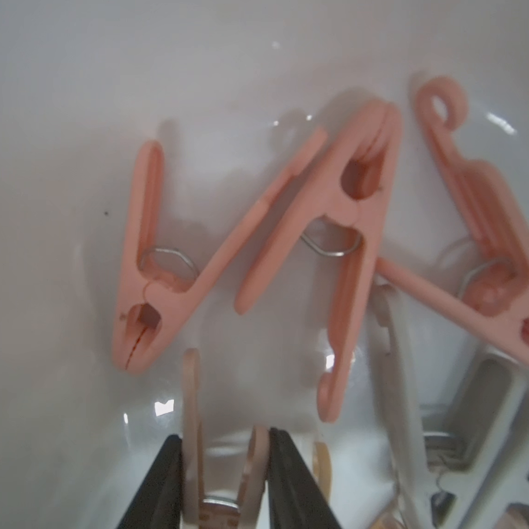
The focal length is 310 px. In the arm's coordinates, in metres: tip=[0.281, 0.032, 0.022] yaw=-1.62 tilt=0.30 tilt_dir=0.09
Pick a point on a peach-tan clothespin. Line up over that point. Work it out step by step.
Peach-tan clothespin: pixel (191, 406)
Spot straight below the gripper: (228, 427)
Gap right in the image ~ -0.011 m
Gap up in the image ~ 0.013 m
Image right, in the arm's axes = (cos(yaw), sin(yaw)) = (cos(-1.62), sin(-1.62)) = (-0.049, -0.999)
Image up, in the arm's axes = (-sin(yaw), cos(yaw)) = (0.999, -0.049)
Move = gap right * image right + gap up * image up = -0.011 * (-0.049, -0.999) + 0.013 * (0.999, -0.049) = (0.014, 0.010) m
Target = tip + move = (0.281, 0.032) + (0.014, 0.010) = (0.295, 0.042) m
Distance to move = sqrt(0.014**2 + 0.010**2) = 0.017 m
Lined up before the move (within 0.02 m)? 0.017 < 0.02, so yes
